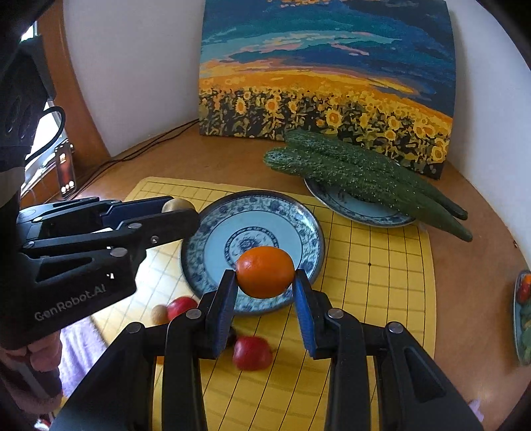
Query: If the image were displayed upside down on a monitor, which of the sunflower painting or the orange located at 264,270 would a viewer see further down the screen?
Result: the sunflower painting
Query: If a sheet slid horizontally across the camera's lens and covered the orange located at 264,270 before the sunflower painting, which side did it come in from, right or left?
Result: left
Query: If the orange located at 264,270 drifted to the right in the image, would it gain clearance from the sunflower painting?
Result: no
Query: Which side of the photo, top or bottom, should a crop start from so that the sunflower painting disappears before the orange located at 264,270?
Result: top
Query: Does the orange located at 264,270 fall short of being as far from the camera as the sunflower painting?
Result: yes
Query: Suppose a radar at the camera lens pinged once. Would the echo off the orange located at 264,270 arrive before the echo off the sunflower painting?
Result: yes
